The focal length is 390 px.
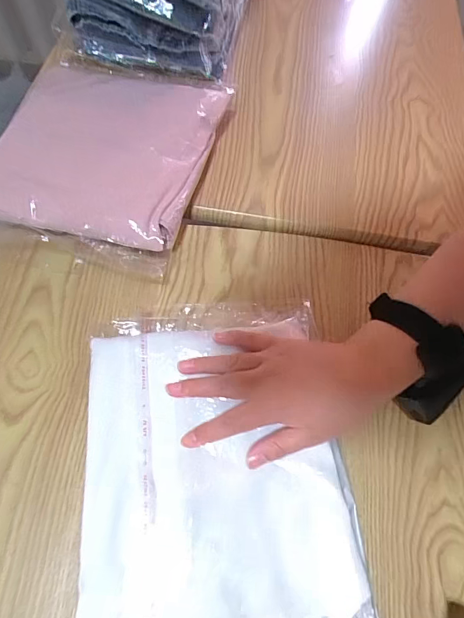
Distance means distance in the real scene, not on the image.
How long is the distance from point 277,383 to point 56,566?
214mm

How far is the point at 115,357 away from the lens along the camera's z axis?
33.5cm

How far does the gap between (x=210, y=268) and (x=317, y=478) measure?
22.1cm

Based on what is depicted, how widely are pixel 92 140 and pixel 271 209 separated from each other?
0.202 meters

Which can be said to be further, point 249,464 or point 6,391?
point 6,391

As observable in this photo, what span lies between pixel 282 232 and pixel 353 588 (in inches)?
12.86

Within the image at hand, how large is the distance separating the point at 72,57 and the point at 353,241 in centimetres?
41.9

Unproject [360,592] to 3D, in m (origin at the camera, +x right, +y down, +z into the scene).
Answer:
(0.090, 0.198, 0.274)

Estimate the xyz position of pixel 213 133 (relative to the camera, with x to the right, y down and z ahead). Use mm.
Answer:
(-21, -198, 445)

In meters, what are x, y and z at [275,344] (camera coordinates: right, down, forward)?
(0.037, 0.030, 0.331)

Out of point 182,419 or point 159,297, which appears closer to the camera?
point 182,419

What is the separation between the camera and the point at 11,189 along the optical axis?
375 mm

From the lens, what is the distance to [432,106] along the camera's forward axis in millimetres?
546

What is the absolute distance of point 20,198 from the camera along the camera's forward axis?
14.74 inches

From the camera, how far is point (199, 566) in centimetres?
26.7

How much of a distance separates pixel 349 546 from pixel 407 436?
11.1 cm

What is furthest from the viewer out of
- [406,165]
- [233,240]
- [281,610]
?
[406,165]

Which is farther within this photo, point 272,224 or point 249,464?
point 272,224

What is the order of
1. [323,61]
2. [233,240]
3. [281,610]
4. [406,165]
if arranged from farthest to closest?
1. [323,61]
2. [406,165]
3. [233,240]
4. [281,610]

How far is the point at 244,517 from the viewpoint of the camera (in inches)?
11.40

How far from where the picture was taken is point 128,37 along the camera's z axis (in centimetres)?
48.0

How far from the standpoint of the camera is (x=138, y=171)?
1.291 ft

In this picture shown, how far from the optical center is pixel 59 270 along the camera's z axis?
0.391m
